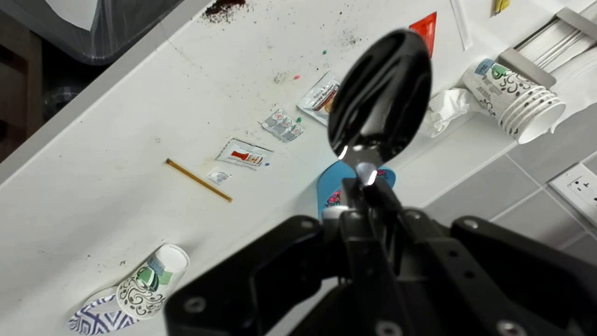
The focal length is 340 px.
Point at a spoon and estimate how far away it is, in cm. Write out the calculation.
Position in the image: (382, 97)
Opposite edges: (336, 153), (428, 53)
Apparent size = √((428 - 336)² + (153 - 53)²) = 136 px
Real size ≈ 6.0 cm
Distance from the camera = focal length × real size / apparent size = 340 × 6.0 / 136 = 15.0 cm
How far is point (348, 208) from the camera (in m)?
0.141
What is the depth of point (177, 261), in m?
0.601
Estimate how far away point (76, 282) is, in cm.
57.4
